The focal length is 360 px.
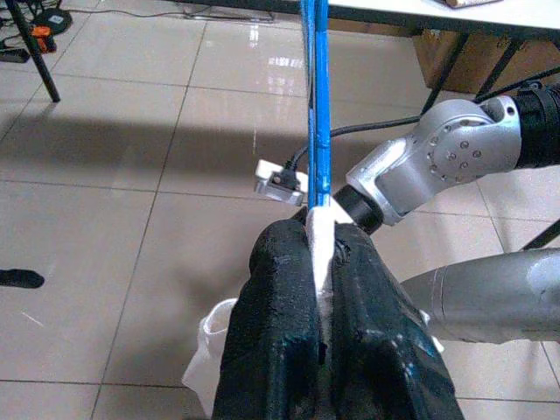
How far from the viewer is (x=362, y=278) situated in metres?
0.068

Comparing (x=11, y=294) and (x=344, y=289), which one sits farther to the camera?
(x=11, y=294)

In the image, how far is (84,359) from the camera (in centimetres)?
85.0

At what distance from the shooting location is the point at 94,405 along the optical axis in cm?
80.3

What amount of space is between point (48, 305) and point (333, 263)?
1049 millimetres

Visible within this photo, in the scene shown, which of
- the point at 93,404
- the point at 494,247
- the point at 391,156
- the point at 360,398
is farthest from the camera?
the point at 494,247

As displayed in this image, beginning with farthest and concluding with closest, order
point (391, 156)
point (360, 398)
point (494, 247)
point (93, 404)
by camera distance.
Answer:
point (494, 247), point (93, 404), point (391, 156), point (360, 398)

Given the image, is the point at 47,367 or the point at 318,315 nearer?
the point at 318,315

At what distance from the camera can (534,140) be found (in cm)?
25.8

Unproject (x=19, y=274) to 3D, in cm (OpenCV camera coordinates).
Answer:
(-67.8, 15.9, 90.5)

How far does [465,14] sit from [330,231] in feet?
1.793

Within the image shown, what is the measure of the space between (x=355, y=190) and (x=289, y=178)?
0.058m

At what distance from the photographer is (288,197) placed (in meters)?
0.286

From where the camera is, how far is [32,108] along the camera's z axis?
1241 mm

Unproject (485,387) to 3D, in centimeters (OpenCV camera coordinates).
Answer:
(51.7, 44.9, 90.8)

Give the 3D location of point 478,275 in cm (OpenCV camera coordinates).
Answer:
(23.7, 7.7, 43.1)

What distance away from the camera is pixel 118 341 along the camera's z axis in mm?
875

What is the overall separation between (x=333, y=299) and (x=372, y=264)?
1.1 centimetres

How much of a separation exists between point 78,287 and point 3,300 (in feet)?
0.570

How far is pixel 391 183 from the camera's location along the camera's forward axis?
11.23 inches

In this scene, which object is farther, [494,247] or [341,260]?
[494,247]

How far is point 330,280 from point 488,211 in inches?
51.82

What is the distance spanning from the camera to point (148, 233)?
102.4cm
